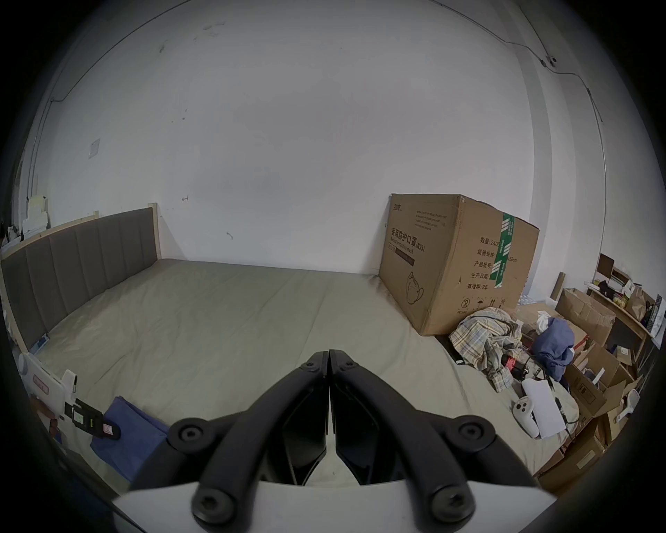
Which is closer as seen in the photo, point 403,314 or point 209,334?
point 209,334

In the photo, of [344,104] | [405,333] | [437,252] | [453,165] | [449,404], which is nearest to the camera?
[449,404]

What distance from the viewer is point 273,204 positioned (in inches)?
40.95

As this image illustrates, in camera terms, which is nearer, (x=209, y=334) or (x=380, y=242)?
(x=209, y=334)

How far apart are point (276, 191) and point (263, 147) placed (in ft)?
0.894

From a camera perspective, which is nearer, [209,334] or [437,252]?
[209,334]

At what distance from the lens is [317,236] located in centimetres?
112.3

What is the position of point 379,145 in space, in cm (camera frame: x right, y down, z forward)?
(26.3, -69.1, 96.7)

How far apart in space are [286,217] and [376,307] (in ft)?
2.245

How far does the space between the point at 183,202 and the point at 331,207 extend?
948 millimetres

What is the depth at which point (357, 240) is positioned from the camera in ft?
3.774

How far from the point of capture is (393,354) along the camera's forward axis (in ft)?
1.786

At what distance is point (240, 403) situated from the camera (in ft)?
1.082

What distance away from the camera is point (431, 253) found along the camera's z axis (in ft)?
2.131

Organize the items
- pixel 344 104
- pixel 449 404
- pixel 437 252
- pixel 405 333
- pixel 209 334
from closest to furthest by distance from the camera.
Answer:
1. pixel 449 404
2. pixel 209 334
3. pixel 437 252
4. pixel 405 333
5. pixel 344 104

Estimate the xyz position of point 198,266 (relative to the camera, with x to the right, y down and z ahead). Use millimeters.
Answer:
(-798, -5, 1001)

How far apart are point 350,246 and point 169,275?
3.424 ft

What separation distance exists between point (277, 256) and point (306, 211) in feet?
1.049

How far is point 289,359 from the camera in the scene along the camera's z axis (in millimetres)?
485

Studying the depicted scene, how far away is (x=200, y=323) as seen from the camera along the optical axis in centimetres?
54.4

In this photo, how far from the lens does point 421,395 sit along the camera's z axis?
397 millimetres

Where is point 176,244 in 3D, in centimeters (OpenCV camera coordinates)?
(-105.5, -15.5, 104.8)

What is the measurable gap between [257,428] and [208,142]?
135.2 cm
